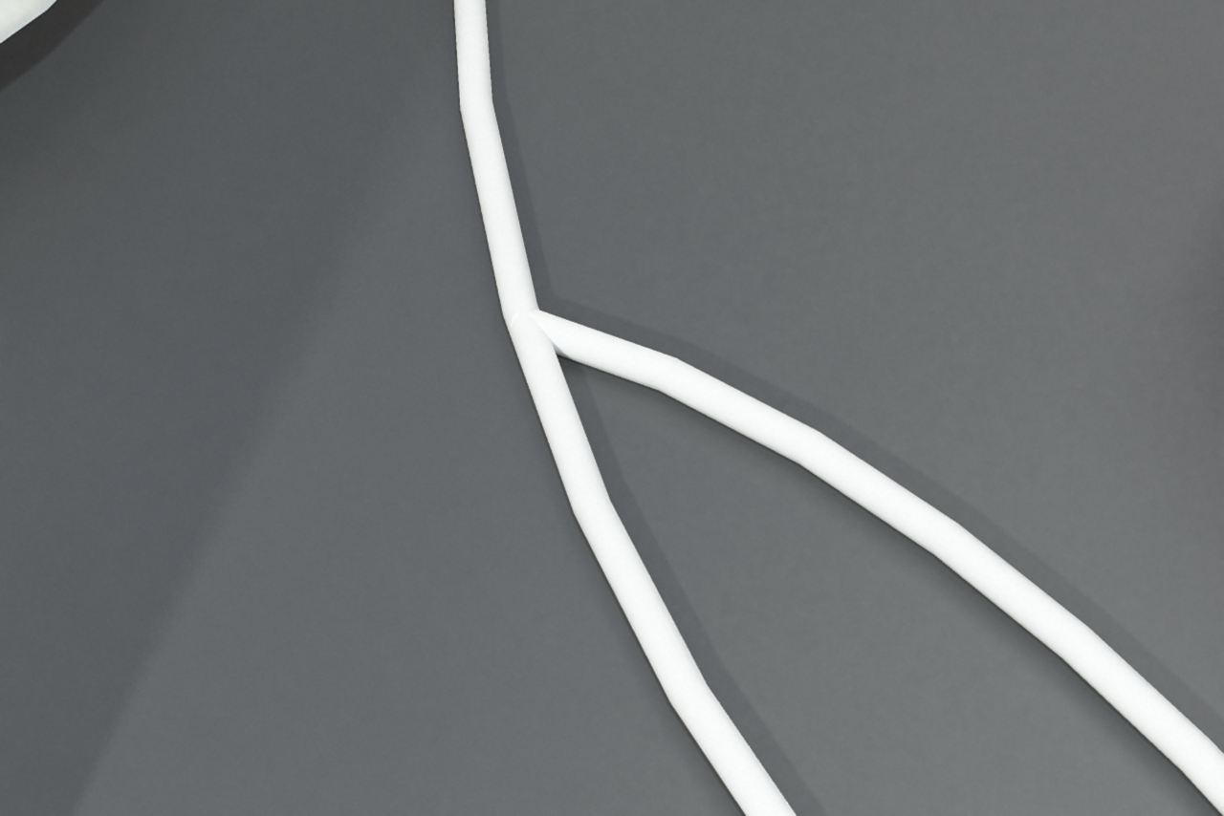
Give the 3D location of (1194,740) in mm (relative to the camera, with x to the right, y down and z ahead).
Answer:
(73, 42, 403)

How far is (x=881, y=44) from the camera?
0.526m

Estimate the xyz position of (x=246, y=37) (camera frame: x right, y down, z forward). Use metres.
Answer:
(-0.061, -0.061, 0.535)

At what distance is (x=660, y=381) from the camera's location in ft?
1.512

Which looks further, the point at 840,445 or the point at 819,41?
the point at 819,41

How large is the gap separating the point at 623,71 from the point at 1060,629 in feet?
0.476

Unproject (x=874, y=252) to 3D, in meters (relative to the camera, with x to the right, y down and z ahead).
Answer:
(0.040, -0.023, 0.486)

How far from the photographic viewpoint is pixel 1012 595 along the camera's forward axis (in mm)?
424

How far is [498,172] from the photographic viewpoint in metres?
0.496

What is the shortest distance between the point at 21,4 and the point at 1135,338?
0.595 ft

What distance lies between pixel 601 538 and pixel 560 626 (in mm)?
14

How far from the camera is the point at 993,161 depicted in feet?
1.646

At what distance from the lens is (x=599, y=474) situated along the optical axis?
1.464ft

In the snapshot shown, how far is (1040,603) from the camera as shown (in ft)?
1.385

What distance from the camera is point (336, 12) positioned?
53.9 centimetres

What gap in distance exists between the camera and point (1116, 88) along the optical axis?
514mm

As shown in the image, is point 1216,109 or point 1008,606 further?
point 1216,109

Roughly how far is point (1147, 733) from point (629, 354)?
3.88 inches

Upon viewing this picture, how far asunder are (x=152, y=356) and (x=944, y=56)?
14.0 cm

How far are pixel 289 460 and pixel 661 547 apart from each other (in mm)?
56
